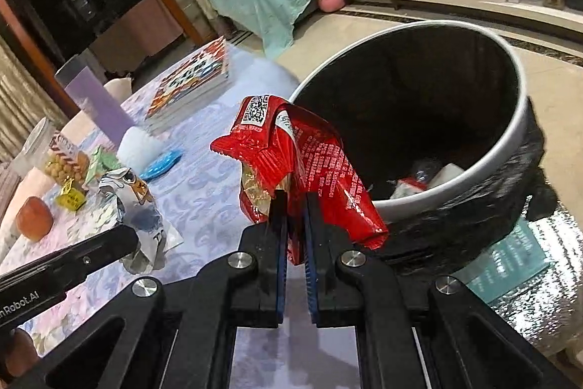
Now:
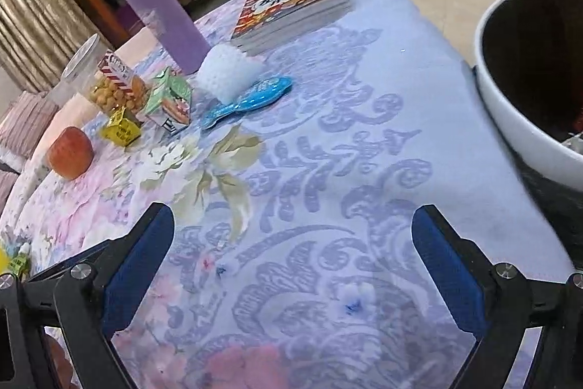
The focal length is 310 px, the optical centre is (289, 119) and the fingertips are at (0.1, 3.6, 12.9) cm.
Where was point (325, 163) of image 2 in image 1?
[186, 212]
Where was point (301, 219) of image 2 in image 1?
[173, 250]
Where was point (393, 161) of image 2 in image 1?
[220, 207]
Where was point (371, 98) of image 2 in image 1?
[218, 163]
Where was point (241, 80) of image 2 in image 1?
[147, 154]
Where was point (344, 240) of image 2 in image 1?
[194, 261]
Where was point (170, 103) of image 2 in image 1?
[102, 174]
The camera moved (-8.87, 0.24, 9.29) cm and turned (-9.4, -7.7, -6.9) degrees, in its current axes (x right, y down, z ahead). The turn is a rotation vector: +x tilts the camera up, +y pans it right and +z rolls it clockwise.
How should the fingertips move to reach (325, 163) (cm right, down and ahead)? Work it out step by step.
In image 1: (186, 212)
Lens distortion: too large to triangulate
Depth: about 20.0 cm
Right of the camera = (x - centre x) * depth / focal length = (325 - 289) * 20.0 / 310 = 2.3 cm
Down from the camera = (y - centre y) * depth / focal length = (163 - 119) * 20.0 / 310 = 2.8 cm
From the fingertips = (right, down, depth) - fingertips = (2.3, 2.8, 20.0) - (0.1, 3.6, 12.9) = (2.2, -0.8, 7.1) cm
Between the fingers? no
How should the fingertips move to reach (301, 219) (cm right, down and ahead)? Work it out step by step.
In image 1: (173, 250)
Lens distortion: too large to triangulate
Depth: about 18.2 cm
Right of the camera: about 0.7 cm
Down from the camera: about 6.1 cm
From the fingertips = (right, down, depth) - fingertips = (0.7, 6.1, 18.2) - (0.1, 3.6, 12.9) = (0.6, 2.5, 5.3) cm
Between the fingers? no
